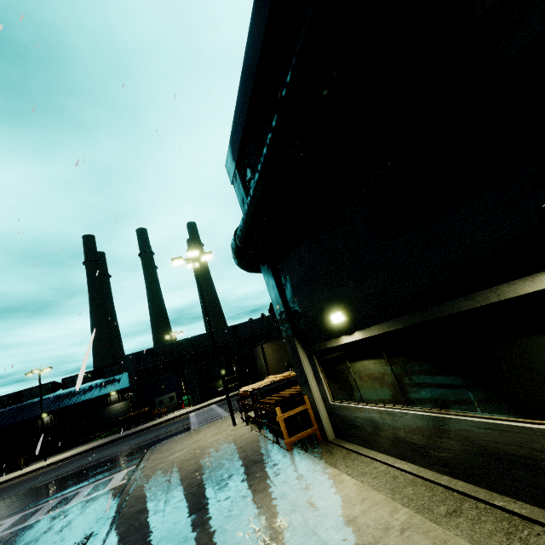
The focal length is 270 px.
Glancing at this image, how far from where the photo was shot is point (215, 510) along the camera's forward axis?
5961mm

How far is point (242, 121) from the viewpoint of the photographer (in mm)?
9117

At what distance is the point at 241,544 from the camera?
451 cm

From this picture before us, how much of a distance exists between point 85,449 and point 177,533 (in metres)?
31.6

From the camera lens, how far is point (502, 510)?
3.61 m

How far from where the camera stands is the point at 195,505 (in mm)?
6539

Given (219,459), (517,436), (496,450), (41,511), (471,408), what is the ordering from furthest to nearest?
1. (41,511)
2. (219,459)
3. (471,408)
4. (496,450)
5. (517,436)

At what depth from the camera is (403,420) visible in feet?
17.4

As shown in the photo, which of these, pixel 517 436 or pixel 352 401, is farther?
pixel 352 401

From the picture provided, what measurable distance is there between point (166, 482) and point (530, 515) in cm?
954

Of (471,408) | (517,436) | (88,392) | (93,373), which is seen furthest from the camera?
(93,373)

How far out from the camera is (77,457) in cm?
2580

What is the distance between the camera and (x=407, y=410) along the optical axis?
521 centimetres

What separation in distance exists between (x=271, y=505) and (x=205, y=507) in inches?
75.7

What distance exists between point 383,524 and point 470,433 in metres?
1.82

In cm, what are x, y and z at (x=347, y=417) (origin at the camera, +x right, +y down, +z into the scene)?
(197, 384, 721)

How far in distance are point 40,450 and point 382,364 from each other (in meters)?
51.1

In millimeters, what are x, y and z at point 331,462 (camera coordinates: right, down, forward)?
(1450, 4663, 6676)

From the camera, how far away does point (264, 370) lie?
21109mm

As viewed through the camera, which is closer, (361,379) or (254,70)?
(361,379)

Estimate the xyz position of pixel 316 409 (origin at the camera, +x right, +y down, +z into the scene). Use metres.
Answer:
(1.35, 4.20, 8.37)

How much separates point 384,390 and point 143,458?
1381 cm

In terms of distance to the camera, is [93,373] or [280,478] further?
[93,373]
